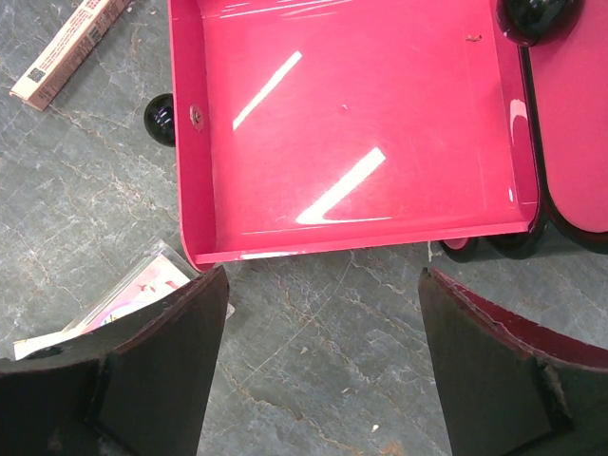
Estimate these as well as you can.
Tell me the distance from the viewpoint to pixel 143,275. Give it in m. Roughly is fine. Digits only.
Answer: 0.24
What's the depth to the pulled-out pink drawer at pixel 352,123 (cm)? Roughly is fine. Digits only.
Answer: 24
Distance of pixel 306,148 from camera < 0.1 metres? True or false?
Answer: false
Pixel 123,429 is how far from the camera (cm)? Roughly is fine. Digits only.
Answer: 7
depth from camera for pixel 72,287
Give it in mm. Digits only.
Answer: 267
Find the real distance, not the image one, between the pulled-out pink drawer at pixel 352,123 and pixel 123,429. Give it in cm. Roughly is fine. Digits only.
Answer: 20
